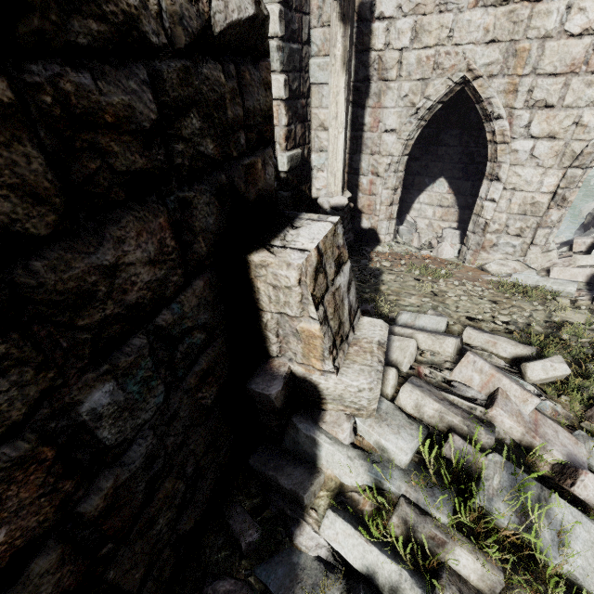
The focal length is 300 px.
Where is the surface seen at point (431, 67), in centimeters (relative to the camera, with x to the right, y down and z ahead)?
(225, -385, 497)

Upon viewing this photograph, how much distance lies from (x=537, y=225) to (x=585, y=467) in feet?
15.4

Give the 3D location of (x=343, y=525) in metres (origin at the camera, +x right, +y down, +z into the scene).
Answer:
(0.31, 1.49, 1.94)

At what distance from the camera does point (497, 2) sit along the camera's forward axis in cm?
425

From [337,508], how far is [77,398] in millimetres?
1815

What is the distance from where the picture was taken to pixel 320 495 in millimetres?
2264

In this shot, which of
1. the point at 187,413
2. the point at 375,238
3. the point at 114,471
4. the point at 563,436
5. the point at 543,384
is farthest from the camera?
the point at 375,238

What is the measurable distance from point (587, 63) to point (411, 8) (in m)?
2.65

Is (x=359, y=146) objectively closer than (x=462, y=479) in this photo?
No

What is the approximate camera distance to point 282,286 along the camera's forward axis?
1.92 m

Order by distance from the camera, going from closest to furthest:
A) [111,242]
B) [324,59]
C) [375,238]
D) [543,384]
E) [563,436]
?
[111,242] < [563,436] < [543,384] < [324,59] < [375,238]

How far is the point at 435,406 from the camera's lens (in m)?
2.39

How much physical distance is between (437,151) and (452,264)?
13.6 ft

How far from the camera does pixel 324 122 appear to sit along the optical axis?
20.6ft

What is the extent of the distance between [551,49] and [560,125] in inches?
41.2

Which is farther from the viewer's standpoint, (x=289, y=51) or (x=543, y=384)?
(x=289, y=51)

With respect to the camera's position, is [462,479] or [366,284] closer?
[462,479]

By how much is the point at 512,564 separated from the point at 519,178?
5619 mm

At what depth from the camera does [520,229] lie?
219 inches

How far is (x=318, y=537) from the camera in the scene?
6.83ft

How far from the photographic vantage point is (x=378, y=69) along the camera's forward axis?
534 cm

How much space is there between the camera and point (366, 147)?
20.1 ft

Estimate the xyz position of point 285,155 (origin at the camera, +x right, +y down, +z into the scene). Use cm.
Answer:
(-23, -279, 585)
